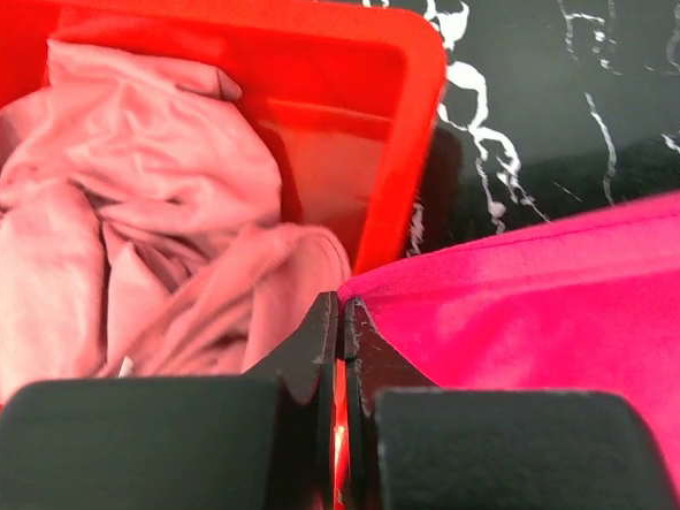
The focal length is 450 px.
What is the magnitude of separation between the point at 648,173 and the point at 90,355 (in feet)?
0.891

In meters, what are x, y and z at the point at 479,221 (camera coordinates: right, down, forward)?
(0.069, -0.016, 0.219)

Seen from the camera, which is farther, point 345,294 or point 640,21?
point 640,21

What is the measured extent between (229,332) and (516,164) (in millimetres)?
157

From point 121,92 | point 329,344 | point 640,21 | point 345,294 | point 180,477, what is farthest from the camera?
point 121,92

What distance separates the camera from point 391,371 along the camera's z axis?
0.085 m

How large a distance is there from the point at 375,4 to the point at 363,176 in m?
0.094

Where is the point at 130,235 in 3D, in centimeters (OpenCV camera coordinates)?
(-11.1, -1.0, 24.0)

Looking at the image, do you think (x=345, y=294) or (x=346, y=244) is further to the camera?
(x=346, y=244)

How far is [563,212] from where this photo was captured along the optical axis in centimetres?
20.9

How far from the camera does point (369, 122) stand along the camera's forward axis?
0.234 m

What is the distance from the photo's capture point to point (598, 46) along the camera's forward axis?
205mm

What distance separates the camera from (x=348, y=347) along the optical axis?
0.100 m

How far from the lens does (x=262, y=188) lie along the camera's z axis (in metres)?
0.233

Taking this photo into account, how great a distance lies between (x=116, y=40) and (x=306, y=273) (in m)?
0.160

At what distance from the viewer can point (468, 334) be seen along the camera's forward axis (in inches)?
7.21

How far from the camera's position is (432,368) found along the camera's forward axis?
0.182 m

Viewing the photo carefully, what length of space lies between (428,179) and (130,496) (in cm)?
21.4

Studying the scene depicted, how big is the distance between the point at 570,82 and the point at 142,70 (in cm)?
21.3

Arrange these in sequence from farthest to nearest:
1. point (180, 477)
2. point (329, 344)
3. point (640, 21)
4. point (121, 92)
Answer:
point (121, 92), point (640, 21), point (329, 344), point (180, 477)

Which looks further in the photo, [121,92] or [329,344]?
[121,92]

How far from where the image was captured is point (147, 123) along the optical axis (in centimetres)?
25.5

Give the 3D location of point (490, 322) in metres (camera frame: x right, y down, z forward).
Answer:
(0.063, 0.028, 0.186)
